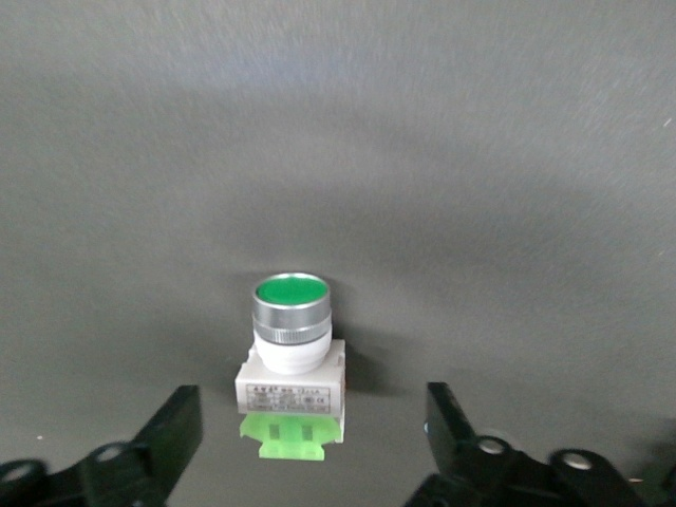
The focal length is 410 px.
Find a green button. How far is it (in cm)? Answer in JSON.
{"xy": [285, 289], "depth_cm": 14.5}
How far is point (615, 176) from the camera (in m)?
0.137
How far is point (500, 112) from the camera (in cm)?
13.3
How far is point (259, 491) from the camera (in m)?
0.193
